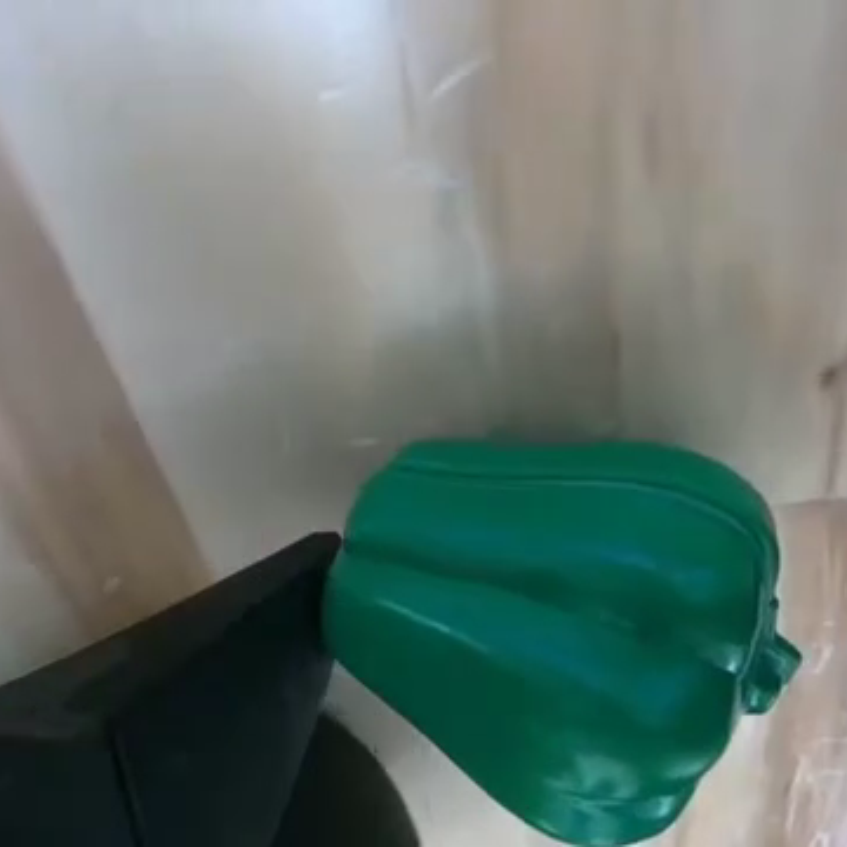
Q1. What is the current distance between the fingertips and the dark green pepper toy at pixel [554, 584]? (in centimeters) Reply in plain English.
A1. Distance is 2.1 cm.

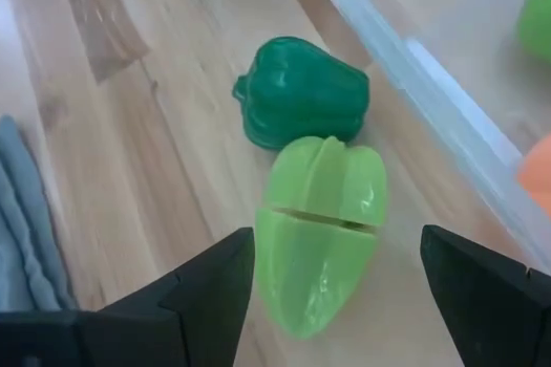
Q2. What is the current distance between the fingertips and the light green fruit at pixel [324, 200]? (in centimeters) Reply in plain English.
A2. Distance is 1.6 cm.

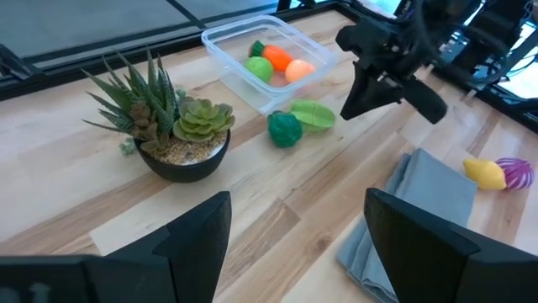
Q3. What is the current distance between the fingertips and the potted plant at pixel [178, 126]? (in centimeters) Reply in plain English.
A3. Distance is 20.8 cm.

